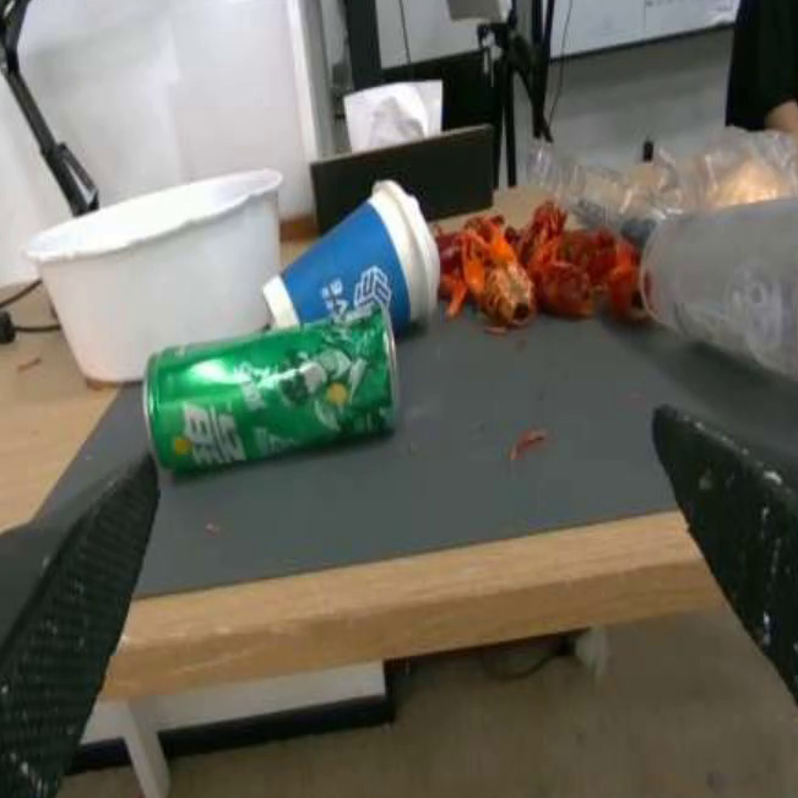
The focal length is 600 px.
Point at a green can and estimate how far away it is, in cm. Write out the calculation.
Position in the image: (264, 395)
Edges: (146, 417), (396, 368)
Size in pixels = sqrt((396 - 146)^2 + (417 - 368)^2) = 255 px
Physical size ≈ 14.1 cm
Depth = focal length * physical size / size in pixels = 600 * 14.1 / 255 = 33.2 cm
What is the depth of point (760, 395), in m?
0.318
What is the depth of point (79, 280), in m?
0.443
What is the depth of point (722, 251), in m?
0.327
